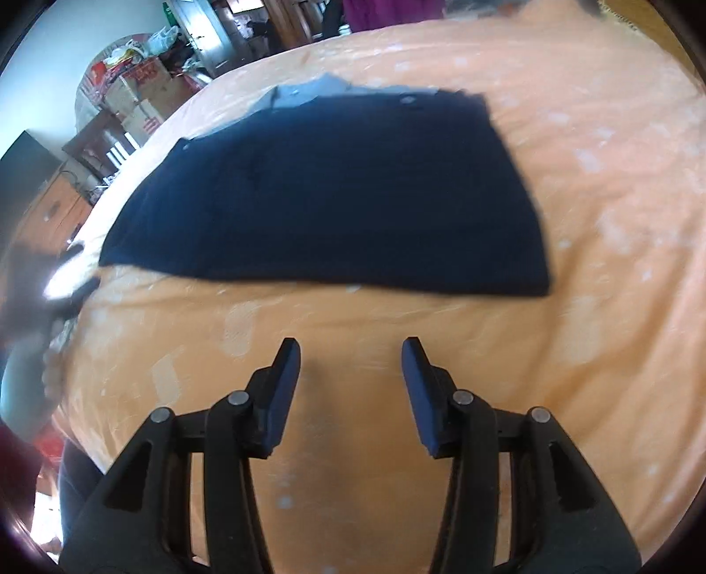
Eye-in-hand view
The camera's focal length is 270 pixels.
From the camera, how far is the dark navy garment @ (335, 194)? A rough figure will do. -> 21 cm
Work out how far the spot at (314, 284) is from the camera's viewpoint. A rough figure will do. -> 19 cm
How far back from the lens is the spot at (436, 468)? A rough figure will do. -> 11 cm
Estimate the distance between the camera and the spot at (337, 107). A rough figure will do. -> 28 cm
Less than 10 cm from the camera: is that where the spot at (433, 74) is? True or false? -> false
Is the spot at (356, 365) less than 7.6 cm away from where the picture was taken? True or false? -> false
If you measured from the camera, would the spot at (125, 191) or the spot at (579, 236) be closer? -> the spot at (579, 236)
